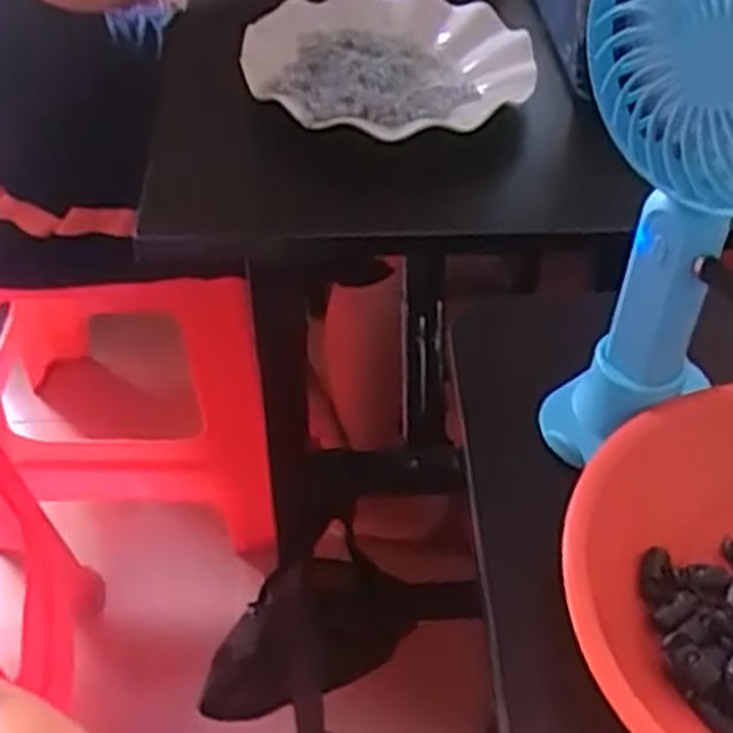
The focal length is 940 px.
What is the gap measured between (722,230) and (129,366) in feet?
4.20

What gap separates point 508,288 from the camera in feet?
2.00

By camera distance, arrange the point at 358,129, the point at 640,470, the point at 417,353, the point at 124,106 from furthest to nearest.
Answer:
the point at 124,106 → the point at 417,353 → the point at 358,129 → the point at 640,470

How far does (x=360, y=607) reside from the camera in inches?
33.94

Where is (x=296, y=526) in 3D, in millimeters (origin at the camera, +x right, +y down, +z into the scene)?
(-56, 128, 755)

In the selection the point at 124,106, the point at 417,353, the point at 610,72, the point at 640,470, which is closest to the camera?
the point at 610,72

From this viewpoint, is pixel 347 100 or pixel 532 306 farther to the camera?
pixel 532 306

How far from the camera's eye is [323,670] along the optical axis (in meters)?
0.97

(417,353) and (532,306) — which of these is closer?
(532,306)

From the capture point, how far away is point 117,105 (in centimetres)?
76.5

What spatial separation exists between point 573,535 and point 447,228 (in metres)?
0.22

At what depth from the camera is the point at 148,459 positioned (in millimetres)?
1155

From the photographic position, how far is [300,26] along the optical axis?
0.64 metres

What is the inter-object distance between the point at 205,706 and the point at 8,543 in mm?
462

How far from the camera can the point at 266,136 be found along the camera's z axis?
572 mm

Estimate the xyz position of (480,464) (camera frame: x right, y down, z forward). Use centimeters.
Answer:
(8.9, 7.7, 73.2)

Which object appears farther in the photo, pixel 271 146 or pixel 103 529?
pixel 103 529

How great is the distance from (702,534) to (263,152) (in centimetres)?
34.4

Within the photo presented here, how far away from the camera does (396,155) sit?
552 millimetres

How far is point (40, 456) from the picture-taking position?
115.4 cm

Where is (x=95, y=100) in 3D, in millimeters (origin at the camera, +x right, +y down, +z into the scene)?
(-215, -212, 759)

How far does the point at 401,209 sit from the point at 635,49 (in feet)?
0.67

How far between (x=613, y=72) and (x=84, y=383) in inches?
52.15
